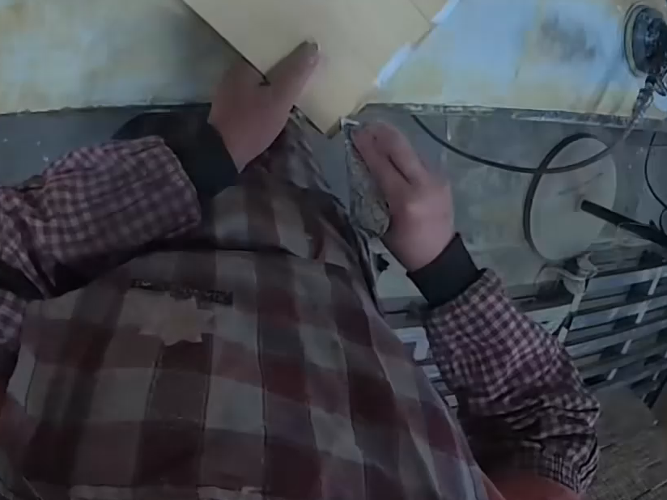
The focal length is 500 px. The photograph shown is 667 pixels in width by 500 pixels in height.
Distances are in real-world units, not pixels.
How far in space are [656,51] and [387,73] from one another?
1.585 feet

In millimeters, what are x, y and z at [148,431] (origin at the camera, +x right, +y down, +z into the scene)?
(-68, 72, 175)

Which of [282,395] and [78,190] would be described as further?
[78,190]

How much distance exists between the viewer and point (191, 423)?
18.3 cm

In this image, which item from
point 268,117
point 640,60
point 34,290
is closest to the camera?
point 34,290

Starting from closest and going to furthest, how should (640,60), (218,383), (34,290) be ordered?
1. (218,383)
2. (34,290)
3. (640,60)

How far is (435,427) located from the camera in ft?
0.82

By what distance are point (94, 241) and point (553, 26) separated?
573 mm

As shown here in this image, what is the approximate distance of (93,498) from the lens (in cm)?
14.7

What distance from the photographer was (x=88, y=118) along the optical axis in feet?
3.26

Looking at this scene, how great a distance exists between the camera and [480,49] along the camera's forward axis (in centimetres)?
52.6

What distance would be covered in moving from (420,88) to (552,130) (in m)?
1.04

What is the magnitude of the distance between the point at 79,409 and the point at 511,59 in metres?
0.56

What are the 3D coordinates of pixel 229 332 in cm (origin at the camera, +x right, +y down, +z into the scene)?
(-5.1, 4.2, 24.2)

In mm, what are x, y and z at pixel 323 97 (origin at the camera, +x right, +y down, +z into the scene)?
(-6, -114, 361)

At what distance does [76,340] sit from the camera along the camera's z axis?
0.20m

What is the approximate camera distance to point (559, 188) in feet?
4.83

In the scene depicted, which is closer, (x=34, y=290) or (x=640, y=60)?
(x=34, y=290)

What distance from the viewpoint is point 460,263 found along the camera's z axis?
1.309 feet

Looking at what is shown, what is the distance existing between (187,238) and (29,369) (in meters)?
0.18

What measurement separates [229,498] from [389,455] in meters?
0.09

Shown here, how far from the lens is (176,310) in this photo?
241mm
